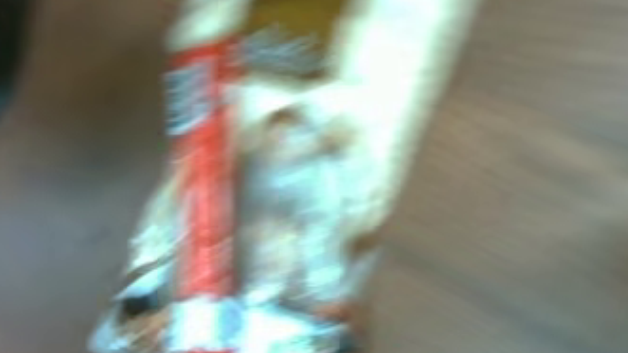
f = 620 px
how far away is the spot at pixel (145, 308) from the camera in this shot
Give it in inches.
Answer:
The spot at pixel (145, 308) sits about 13.5 inches away.
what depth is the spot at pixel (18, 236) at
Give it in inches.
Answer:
I'd say 18.6 inches.
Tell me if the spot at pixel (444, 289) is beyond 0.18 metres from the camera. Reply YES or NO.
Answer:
YES.
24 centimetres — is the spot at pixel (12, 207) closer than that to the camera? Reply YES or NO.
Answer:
NO.
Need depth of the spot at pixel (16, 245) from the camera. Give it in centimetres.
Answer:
47.3 centimetres.
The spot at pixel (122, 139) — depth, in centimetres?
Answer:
I'd say 40.0 centimetres.
